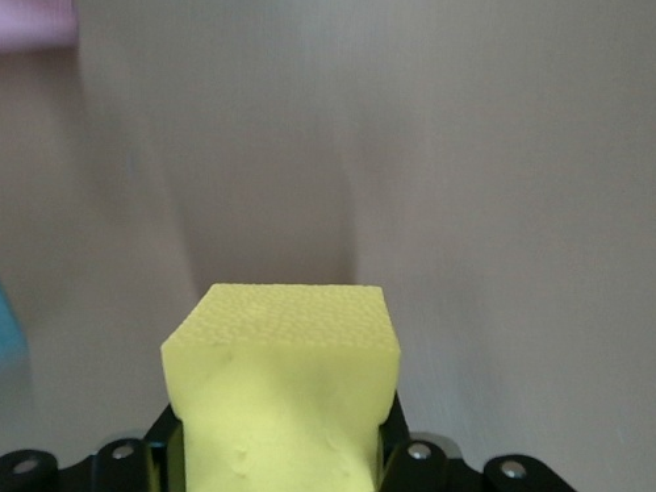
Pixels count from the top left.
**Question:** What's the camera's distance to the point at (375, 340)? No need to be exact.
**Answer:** 129mm

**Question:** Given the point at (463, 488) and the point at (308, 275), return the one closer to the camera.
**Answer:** the point at (463, 488)

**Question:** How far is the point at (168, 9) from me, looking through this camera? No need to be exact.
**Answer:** 203mm

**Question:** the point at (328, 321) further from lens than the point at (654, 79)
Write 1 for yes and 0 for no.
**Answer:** 0

